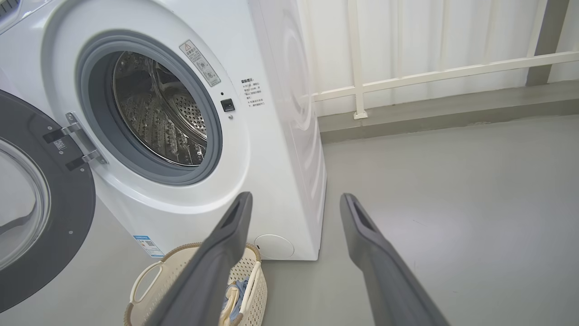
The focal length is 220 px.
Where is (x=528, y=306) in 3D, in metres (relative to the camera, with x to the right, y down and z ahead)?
(0.457, 0.270, 0.395)

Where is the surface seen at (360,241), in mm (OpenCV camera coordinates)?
(27, 29, 84)

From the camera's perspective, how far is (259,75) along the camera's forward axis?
34.8 cm

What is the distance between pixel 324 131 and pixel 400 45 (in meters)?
0.506

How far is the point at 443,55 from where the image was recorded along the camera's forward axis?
984 millimetres

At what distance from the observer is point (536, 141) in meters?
0.786

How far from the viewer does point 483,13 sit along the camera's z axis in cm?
87.3

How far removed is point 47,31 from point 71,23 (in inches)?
1.94

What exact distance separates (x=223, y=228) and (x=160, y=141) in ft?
2.087

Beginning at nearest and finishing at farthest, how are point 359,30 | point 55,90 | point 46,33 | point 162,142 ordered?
point 46,33
point 55,90
point 162,142
point 359,30

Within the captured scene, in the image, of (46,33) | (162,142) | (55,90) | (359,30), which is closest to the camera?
(46,33)

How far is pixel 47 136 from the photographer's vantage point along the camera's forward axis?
1.446ft

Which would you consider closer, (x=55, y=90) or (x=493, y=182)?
(x=55, y=90)

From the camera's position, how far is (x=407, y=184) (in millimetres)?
769

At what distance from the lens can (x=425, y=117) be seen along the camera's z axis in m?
1.010

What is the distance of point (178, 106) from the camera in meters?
0.726

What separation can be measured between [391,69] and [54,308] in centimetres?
158.4

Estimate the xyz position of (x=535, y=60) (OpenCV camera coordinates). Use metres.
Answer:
(1.045, -0.433, 0.881)

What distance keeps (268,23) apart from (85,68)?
0.359 meters

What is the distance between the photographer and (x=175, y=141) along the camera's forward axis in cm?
65.6

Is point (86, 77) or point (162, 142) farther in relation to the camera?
point (162, 142)

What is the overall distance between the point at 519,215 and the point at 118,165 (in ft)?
3.347

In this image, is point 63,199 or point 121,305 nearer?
point 63,199
